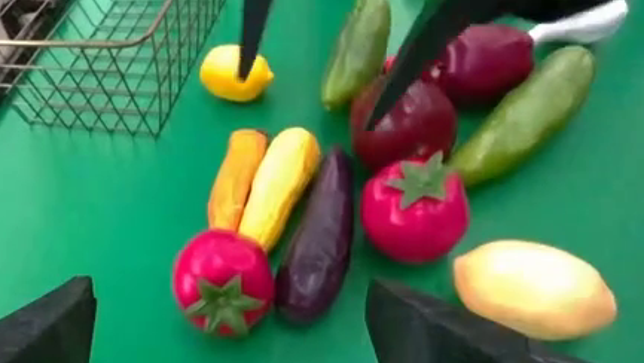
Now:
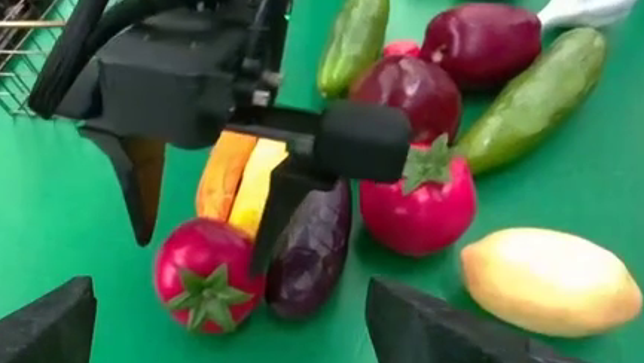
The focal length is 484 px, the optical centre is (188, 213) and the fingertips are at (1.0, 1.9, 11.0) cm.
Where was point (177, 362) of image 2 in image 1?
[192, 362]
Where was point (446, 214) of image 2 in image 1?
[441, 227]
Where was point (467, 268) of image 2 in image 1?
[459, 276]
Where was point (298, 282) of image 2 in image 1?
[305, 288]
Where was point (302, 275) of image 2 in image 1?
[308, 282]
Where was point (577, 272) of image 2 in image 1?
[558, 283]
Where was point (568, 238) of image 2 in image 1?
[551, 252]
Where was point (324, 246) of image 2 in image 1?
[329, 255]
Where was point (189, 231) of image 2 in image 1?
[204, 242]
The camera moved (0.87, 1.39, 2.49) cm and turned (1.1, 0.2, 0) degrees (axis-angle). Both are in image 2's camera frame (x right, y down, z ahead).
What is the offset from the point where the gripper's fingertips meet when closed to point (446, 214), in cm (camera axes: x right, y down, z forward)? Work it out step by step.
Same point in image 1: (441, 227)
Lens distortion: small
With the camera's turn undone = (441, 227) rotated by (-1.1, -0.2, 0) degrees = (439, 236)
Disparity in y = 236 - 214 = 22 px
Pixels from centre = 236 - 213 = 23 px
Depth = (focal length * move down - pixels from centre * move ahead) / disparity = (484 * 1.39 - 23 * 2.49) / 22 = (672.76 - 57.27) / 22 = 615.49 / 22 = 28.0 cm
Right of the camera ≈ 15.1 cm
Down from the camera ≈ 0.1 cm
Offset = (right, down, depth) - fingertips = (15.1, 0.1, 28.0) - (1.0, 1.9, 11.0) = (14.1, -1.8, 17.0) cm
Would the fingertips close on that exact spot? no
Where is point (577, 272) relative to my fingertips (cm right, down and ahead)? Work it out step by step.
Same point in image 1: (558, 283)
Lens distortion: small
With the camera's turn undone = (558, 283) rotated by (-1.1, -0.2, 0) degrees = (556, 292)
Disparity in x = 556 - 577 = -21 px
Pixels from centre = 556 - 188 = 368 px
Depth = (focal length * move right - pixels from centre * move ahead) / disparity = (484 * 0.87 - 368 * 2.49) / (-21) = (421.08 - 916.32) / (-21) = -495.24 / (-21) = 23.6 cm
Right of the camera ≈ 19.3 cm
Down from the camera ≈ 3.0 cm
Offset = (right, down, depth) - fingertips = (19.3, 3.0, 23.6) - (1.0, 1.9, 11.0) = (18.3, 1.1, 12.6) cm
Would the fingertips close on that exact spot? no
